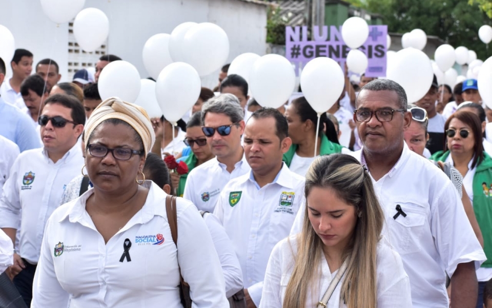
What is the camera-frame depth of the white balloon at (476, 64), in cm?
1688.3
